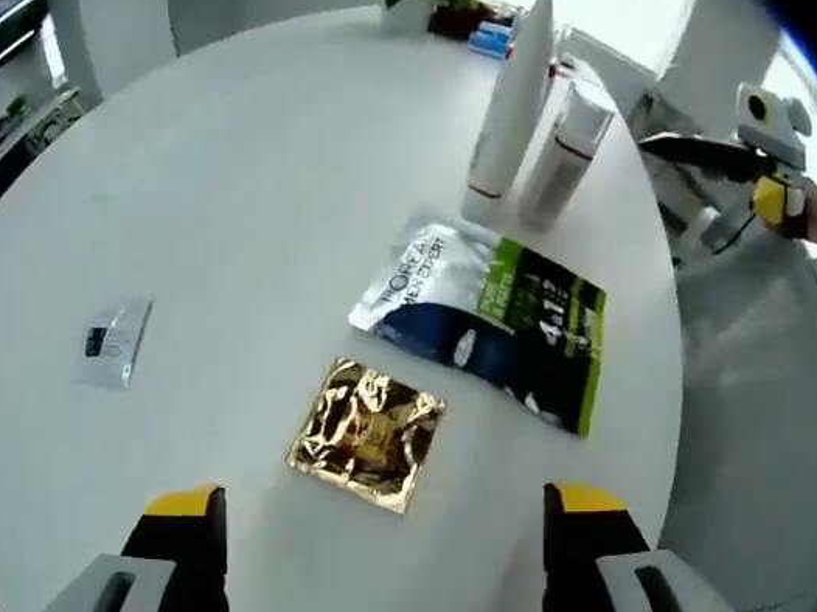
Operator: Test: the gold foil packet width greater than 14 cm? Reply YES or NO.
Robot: NO.
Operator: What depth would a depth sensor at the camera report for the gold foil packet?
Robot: The gold foil packet sits about 16.2 cm away.
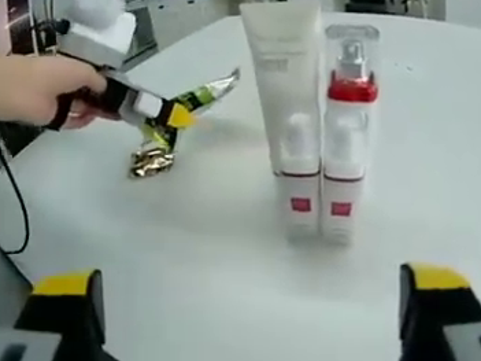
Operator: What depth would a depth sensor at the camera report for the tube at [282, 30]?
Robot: The tube at [282, 30] sits about 19.3 cm away.
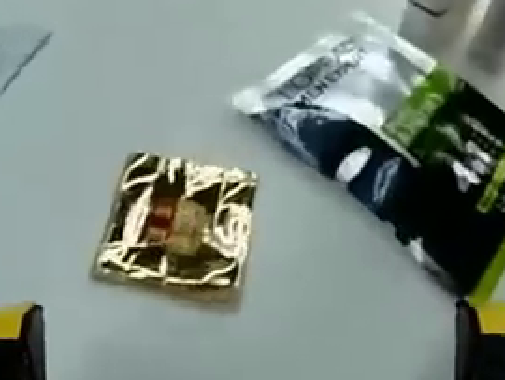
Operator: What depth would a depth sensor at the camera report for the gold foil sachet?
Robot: The gold foil sachet sits about 16.5 cm away.
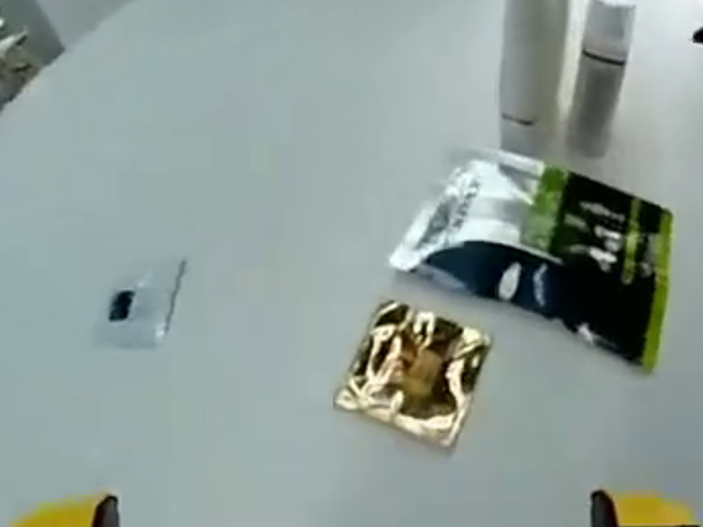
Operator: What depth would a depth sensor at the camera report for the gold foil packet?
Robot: The gold foil packet sits about 21.1 cm away.
